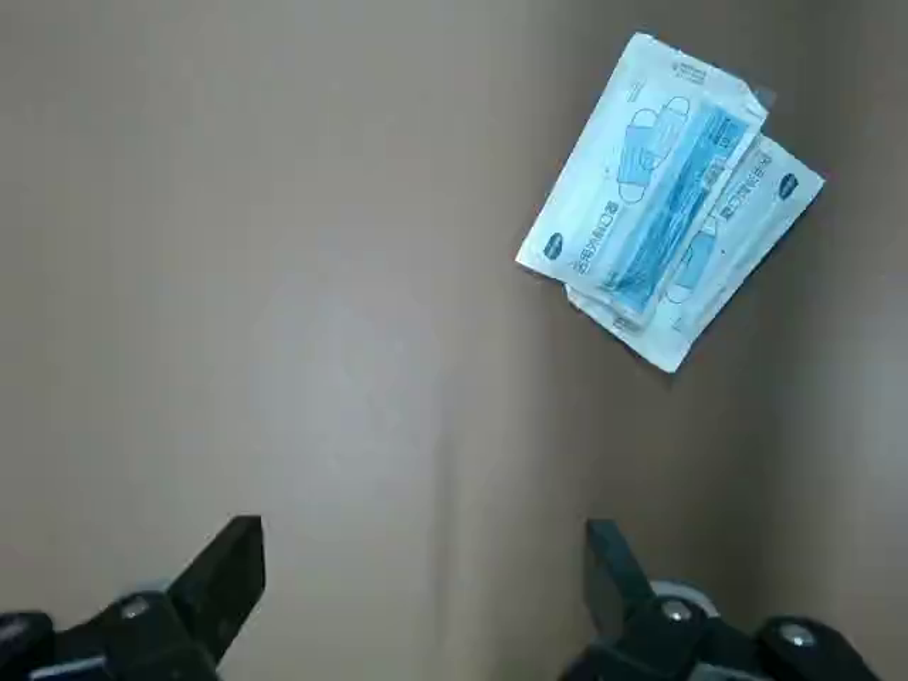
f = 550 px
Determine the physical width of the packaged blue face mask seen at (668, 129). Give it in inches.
5.7 inches

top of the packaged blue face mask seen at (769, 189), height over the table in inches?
0.7 inches

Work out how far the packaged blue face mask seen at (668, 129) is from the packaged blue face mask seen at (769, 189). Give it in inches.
4.7 inches

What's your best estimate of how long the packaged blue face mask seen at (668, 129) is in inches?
9.8 inches

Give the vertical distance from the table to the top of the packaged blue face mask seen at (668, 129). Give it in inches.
1.1 inches

